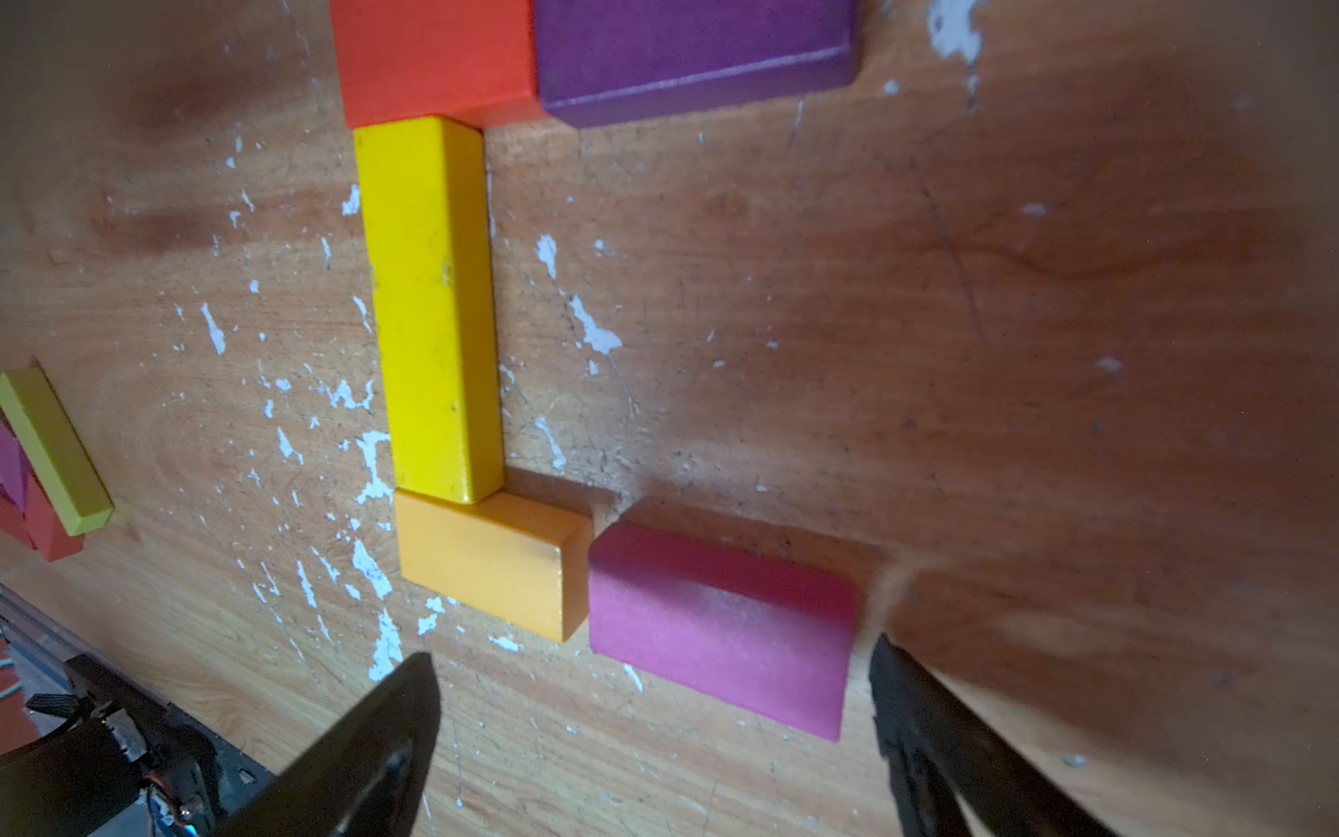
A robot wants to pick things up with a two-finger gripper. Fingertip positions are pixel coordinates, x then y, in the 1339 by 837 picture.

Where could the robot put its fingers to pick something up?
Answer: [[697, 721], [732, 472]]

